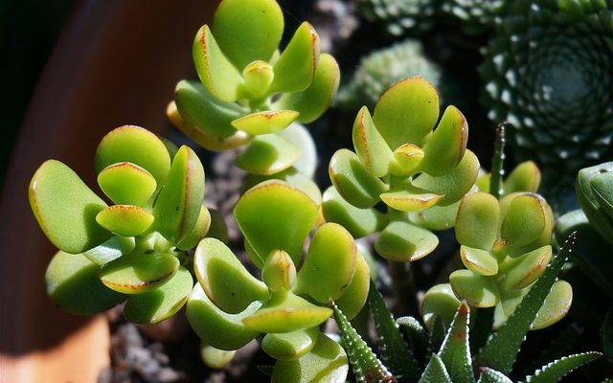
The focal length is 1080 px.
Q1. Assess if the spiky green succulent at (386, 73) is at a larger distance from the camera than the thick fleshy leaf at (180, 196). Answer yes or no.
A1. Yes

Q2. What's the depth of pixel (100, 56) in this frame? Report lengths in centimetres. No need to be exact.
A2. I'd estimate 54 cm.

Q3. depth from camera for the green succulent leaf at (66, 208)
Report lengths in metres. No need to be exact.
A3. 0.37 m.

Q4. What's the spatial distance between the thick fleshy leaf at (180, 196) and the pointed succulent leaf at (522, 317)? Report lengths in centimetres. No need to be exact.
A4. Estimated: 13 cm.

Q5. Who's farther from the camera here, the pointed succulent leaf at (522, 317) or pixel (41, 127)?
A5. Pixel (41, 127), it's more distant.

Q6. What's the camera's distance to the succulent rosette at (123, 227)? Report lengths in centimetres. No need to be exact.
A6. 37 cm or so.

